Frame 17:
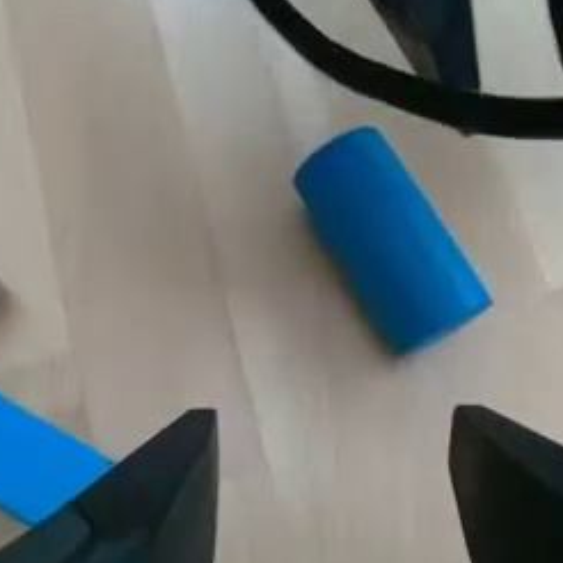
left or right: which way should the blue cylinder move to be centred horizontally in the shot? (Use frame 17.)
left
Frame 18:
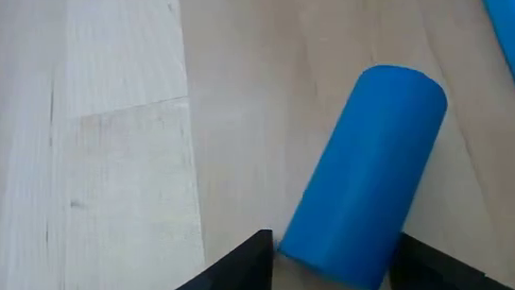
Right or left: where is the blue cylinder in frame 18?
right
